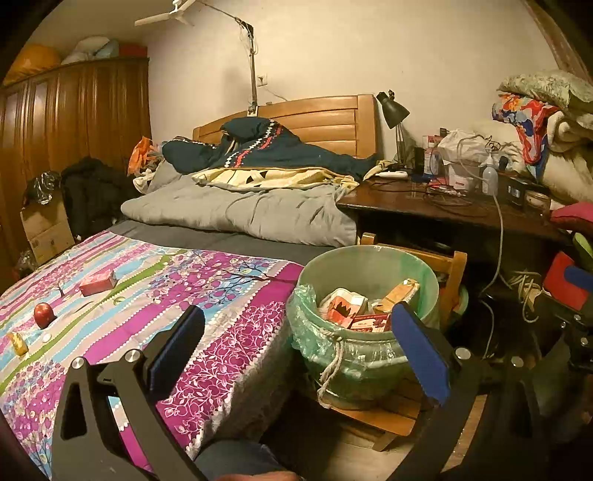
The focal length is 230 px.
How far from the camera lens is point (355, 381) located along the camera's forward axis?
277mm

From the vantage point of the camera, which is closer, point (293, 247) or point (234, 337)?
point (234, 337)

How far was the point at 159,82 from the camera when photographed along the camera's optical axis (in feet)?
5.355

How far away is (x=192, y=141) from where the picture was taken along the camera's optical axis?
4.631 feet

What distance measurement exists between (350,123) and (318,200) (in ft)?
2.565

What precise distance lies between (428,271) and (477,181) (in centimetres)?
55.9

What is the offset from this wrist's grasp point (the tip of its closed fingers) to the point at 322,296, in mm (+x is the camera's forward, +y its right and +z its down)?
(313, 47, 69)

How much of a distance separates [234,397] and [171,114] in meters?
2.439

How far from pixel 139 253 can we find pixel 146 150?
1562mm

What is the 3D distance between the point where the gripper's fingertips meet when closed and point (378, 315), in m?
0.243

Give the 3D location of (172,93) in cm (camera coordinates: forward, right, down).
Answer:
(163.1, -126.3, -151.0)

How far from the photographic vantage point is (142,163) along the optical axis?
161.9cm

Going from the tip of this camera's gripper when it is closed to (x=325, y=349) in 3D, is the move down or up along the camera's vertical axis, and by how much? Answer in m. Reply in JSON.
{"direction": "down", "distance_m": 0.104}

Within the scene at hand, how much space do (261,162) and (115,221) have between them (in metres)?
1.429

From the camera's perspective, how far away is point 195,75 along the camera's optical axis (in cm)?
144.8

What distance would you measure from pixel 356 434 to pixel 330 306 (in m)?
0.452

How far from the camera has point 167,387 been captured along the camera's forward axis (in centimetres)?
6.7

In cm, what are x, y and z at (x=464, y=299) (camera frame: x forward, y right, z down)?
(58.3, 54.1, 17.8)

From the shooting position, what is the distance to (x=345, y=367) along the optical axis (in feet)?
0.847

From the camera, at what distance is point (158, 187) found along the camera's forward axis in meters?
1.362

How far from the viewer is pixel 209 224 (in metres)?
0.782

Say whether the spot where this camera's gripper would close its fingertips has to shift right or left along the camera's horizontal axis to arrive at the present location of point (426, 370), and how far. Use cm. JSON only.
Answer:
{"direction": "right", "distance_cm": 5.2}

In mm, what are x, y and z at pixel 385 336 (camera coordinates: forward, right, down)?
(254, 108, 115)

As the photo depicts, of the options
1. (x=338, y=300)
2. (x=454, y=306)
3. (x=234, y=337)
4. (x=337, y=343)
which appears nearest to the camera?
(x=337, y=343)

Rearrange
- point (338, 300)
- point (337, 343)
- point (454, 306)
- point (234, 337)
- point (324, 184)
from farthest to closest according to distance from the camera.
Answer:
point (324, 184) → point (454, 306) → point (338, 300) → point (234, 337) → point (337, 343)

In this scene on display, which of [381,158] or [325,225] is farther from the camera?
[381,158]

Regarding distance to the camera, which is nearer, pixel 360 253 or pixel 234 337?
pixel 234 337
